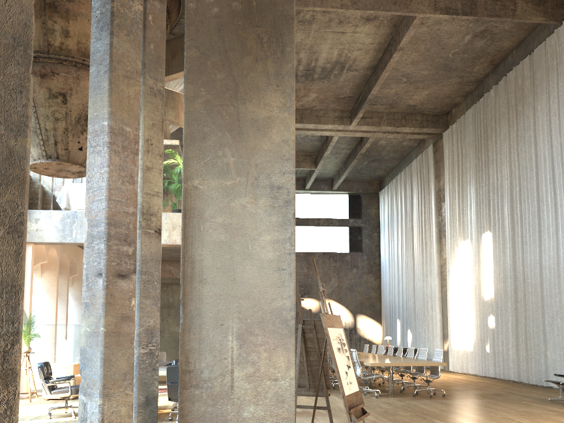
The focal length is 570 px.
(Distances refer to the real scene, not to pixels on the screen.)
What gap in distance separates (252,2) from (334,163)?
21.6 metres

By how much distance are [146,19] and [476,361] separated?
1483cm

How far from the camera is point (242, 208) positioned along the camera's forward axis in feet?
18.3

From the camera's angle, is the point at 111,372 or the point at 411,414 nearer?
the point at 111,372

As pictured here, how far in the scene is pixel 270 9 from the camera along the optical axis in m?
6.04

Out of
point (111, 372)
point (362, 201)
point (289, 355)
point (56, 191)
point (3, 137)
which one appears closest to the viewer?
point (3, 137)

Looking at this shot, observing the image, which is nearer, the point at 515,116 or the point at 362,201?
the point at 515,116

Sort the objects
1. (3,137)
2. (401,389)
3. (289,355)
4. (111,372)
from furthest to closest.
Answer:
(401,389)
(289,355)
(111,372)
(3,137)

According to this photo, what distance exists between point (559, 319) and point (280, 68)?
10.7 metres

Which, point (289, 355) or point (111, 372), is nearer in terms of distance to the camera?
point (111, 372)

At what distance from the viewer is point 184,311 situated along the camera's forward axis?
5.31 meters

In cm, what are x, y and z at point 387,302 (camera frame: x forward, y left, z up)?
(2748, -513, -442)

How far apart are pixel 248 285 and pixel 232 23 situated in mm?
2628

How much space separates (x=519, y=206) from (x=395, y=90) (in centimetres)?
608

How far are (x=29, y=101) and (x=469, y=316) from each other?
18.1 meters

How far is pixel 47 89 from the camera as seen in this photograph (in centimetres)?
773

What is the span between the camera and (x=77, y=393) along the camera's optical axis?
890 cm

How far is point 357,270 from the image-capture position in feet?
97.3

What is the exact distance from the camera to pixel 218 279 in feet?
17.7

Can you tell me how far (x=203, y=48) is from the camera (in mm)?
5877

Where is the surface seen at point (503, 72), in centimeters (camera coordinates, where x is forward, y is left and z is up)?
(1741, -649, 403)

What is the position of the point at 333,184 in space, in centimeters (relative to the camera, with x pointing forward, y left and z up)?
(2973, -264, 134)

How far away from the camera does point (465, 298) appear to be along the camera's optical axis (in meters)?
18.7
